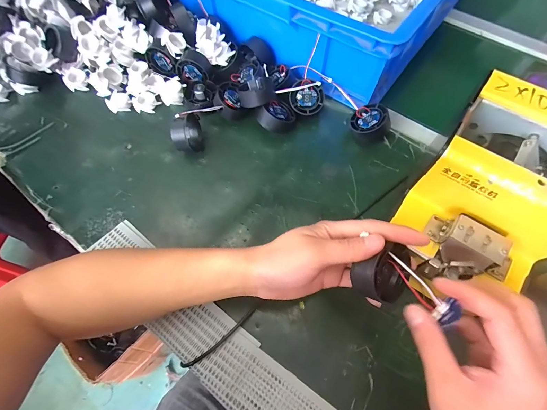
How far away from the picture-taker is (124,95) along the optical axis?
0.436 m

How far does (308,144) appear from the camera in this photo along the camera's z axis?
40.6 cm

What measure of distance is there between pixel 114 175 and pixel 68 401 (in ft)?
3.252

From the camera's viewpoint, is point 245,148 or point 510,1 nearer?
point 245,148

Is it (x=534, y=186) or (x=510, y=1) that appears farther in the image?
(x=510, y=1)

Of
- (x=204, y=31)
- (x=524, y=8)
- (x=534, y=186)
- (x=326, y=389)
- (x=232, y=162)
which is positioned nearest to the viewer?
(x=534, y=186)

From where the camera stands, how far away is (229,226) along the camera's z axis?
0.338 m

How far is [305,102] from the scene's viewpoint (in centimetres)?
40.8

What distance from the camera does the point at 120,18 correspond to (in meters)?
0.435

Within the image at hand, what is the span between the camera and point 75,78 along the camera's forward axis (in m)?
0.455

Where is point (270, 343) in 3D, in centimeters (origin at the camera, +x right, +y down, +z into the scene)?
(-0.3, 14.5, 28.1)

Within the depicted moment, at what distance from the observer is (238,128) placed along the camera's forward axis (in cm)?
42.4

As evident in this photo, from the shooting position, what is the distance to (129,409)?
89.0cm

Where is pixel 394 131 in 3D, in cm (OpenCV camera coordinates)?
(18.1, -11.0, 40.4)

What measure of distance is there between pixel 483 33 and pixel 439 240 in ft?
1.860

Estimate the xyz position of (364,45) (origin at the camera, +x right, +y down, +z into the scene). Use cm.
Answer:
(11.7, -20.6, 34.8)

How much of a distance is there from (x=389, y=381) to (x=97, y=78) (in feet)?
1.869

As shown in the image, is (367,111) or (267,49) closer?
(367,111)

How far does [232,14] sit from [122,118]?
25.9 cm

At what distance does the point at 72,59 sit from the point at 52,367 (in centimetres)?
101.1

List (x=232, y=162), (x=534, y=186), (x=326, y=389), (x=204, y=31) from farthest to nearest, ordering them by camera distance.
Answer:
1. (x=204, y=31)
2. (x=232, y=162)
3. (x=326, y=389)
4. (x=534, y=186)

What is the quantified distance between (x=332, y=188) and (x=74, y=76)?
0.466 metres

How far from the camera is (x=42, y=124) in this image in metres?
0.413
